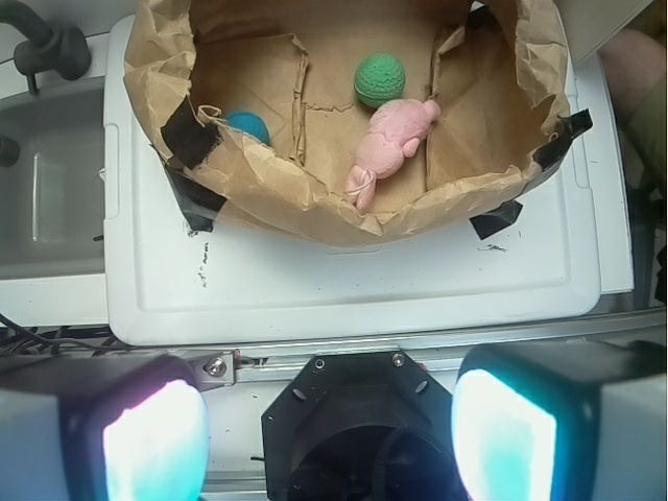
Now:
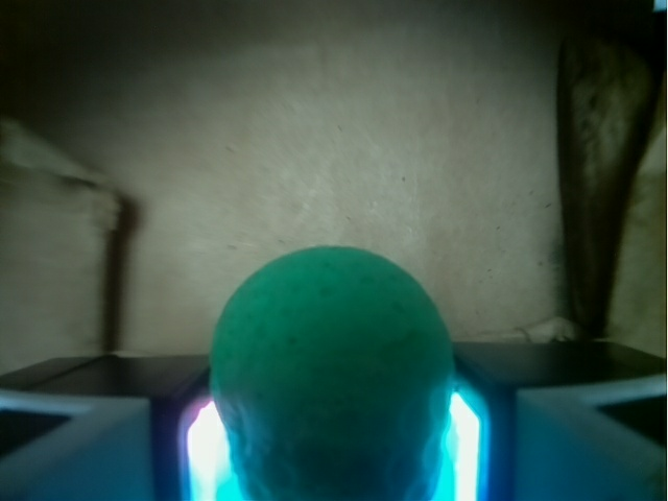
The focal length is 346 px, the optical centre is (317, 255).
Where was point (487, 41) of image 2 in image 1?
[412, 27]
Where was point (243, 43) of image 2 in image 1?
[343, 23]
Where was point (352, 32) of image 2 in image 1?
[373, 23]
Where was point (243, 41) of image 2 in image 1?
[343, 23]
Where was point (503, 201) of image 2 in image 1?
[412, 72]
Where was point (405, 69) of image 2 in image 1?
[387, 34]
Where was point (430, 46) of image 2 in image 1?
[395, 28]
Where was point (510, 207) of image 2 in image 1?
[414, 73]
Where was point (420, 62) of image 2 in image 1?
[391, 32]
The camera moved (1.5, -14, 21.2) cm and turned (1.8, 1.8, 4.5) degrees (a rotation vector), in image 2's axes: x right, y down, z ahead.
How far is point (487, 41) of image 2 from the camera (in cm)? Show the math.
Same point in image 1: (412, 27)
Lens distortion: too large to triangulate
Estimated depth: about 8.1 cm
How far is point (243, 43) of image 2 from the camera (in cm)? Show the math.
Same point in image 1: (343, 23)
Lens distortion: too large to triangulate
Estimated depth: about 7.9 cm
